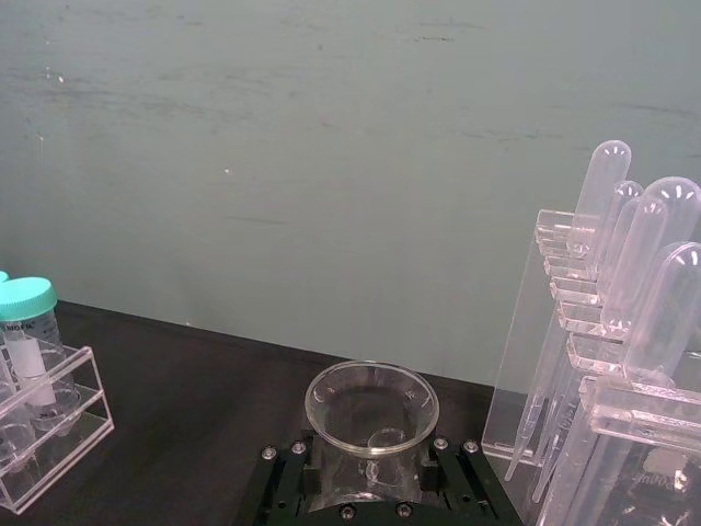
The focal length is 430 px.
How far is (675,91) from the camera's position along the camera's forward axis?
0.536 meters

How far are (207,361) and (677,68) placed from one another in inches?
25.28

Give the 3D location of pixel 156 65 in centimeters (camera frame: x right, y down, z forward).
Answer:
(-32.0, -33.0, 71.0)

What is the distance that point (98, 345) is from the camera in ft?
1.349

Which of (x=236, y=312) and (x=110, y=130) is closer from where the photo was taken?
(x=110, y=130)

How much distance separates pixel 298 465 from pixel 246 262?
740 millimetres

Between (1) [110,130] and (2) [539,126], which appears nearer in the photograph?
(2) [539,126]

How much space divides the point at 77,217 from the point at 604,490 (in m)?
1.013

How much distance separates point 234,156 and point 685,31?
64.8 centimetres

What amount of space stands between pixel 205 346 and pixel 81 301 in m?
0.777

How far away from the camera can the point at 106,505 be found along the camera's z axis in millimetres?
271

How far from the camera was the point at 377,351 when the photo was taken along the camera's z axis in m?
0.872

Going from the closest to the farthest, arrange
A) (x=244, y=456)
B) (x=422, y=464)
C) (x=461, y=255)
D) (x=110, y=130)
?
(x=422, y=464), (x=244, y=456), (x=461, y=255), (x=110, y=130)

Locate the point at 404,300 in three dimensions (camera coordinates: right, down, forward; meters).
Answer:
(0.103, 0.067, 0.796)

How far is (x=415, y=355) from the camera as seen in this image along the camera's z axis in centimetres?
85.5

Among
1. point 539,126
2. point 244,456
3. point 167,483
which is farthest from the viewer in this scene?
point 539,126

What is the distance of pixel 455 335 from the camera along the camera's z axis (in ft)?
2.651

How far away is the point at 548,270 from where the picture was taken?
19.6 centimetres

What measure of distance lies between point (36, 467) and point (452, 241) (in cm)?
59.9

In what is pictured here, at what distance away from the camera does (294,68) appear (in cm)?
65.3

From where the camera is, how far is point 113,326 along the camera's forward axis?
44.0cm

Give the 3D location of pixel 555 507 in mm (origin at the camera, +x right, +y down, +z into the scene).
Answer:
(84, 99, 173)

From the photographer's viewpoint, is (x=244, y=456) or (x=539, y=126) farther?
(x=539, y=126)
